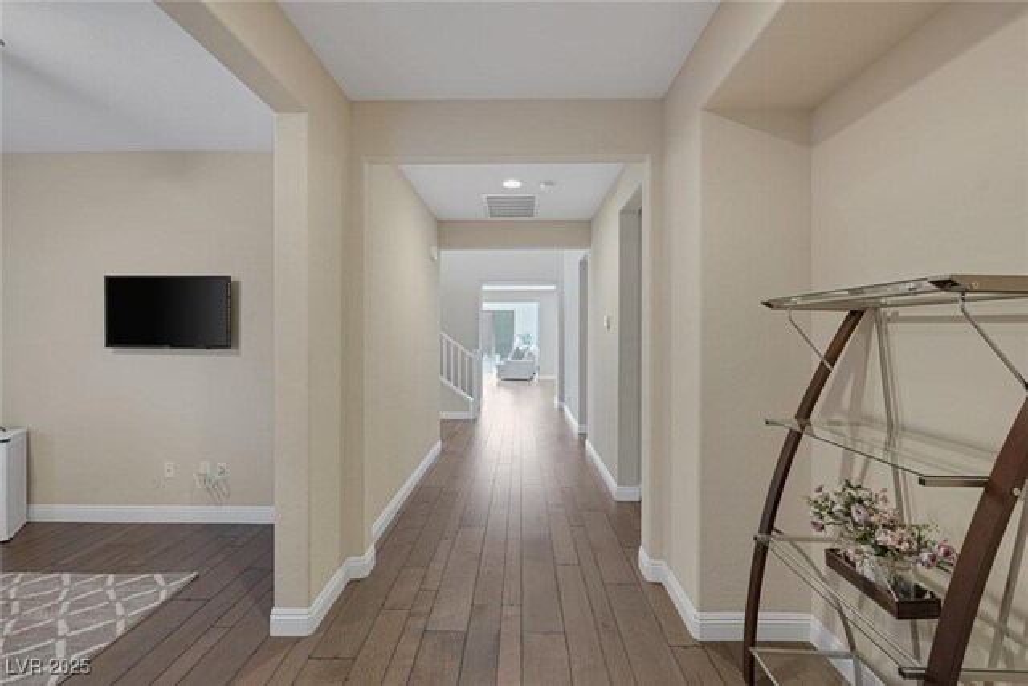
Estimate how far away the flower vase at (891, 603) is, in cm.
137.0
